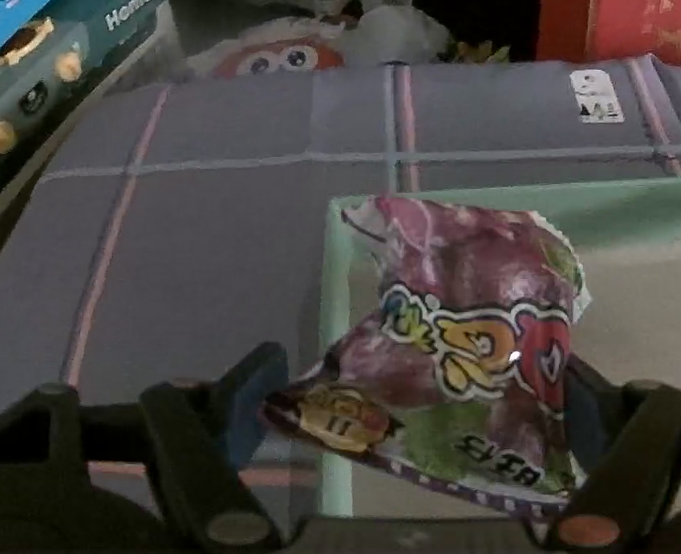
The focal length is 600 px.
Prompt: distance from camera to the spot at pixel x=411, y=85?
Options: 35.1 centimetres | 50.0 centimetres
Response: 35.1 centimetres

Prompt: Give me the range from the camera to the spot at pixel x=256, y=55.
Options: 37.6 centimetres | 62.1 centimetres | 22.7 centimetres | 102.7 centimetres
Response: 62.1 centimetres

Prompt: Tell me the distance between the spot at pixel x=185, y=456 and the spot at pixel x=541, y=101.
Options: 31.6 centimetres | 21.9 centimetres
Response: 31.6 centimetres

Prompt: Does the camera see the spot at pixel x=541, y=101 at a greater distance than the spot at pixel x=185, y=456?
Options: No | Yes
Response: Yes

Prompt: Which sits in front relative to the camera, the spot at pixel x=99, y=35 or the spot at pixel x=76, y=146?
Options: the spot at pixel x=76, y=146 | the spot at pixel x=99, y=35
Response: the spot at pixel x=76, y=146

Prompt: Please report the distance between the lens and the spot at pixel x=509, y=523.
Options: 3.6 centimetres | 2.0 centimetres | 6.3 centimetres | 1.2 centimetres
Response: 6.3 centimetres

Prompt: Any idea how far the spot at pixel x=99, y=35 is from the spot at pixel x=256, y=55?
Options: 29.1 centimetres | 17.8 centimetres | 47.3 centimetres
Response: 17.8 centimetres

